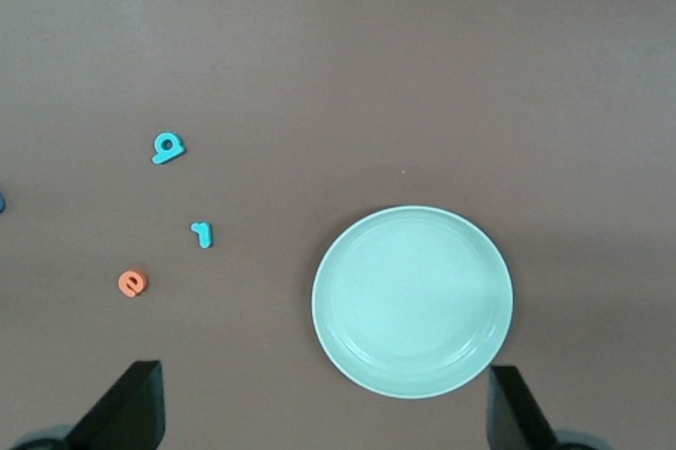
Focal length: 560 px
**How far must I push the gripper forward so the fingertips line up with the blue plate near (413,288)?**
39.1 centimeters.

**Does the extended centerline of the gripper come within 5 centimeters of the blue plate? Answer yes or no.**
No.

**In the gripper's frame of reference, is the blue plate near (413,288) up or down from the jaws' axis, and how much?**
10.1 centimeters down.

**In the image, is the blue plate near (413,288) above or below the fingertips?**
Above.

